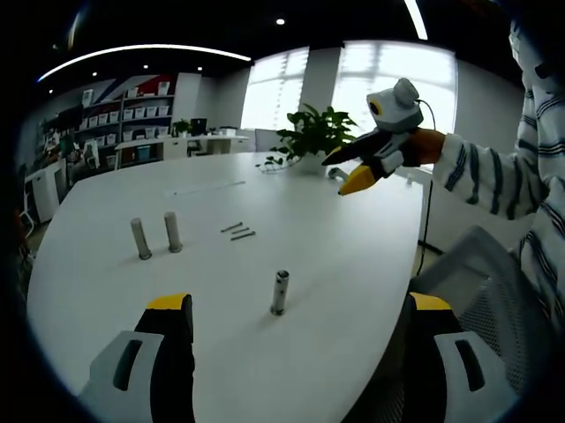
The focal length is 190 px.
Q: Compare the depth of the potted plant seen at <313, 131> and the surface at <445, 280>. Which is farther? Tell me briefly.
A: Farther: the potted plant seen at <313, 131>
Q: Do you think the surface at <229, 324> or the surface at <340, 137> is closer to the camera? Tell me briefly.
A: The surface at <229, 324> is nearer.
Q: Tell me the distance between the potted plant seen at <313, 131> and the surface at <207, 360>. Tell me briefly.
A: Around 36.0 inches, point to point.
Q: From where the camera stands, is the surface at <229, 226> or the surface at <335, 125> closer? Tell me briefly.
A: The surface at <229, 226> is closer.
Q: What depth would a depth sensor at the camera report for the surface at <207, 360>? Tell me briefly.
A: Depth: 5.0 inches.
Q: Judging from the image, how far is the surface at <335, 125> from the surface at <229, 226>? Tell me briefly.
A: approx 30.0 inches
